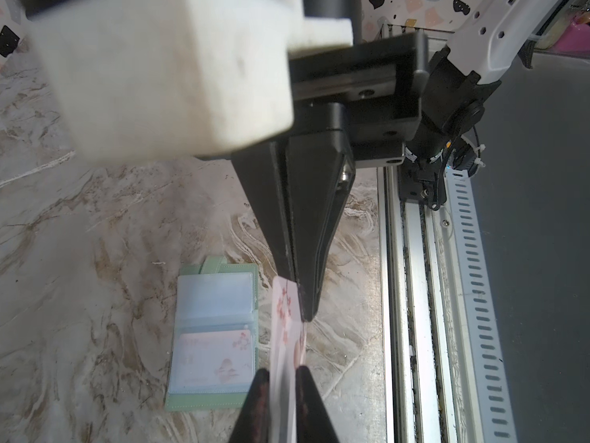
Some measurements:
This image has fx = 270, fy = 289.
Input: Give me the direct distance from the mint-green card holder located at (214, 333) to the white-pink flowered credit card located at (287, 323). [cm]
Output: 23.6
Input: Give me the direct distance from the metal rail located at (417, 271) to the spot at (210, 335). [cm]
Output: 29.2
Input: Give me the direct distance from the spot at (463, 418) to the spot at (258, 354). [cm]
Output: 24.8
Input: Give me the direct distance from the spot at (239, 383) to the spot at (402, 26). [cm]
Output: 71.4
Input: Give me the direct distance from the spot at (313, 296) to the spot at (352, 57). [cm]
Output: 9.2
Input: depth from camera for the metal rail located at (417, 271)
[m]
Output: 0.388
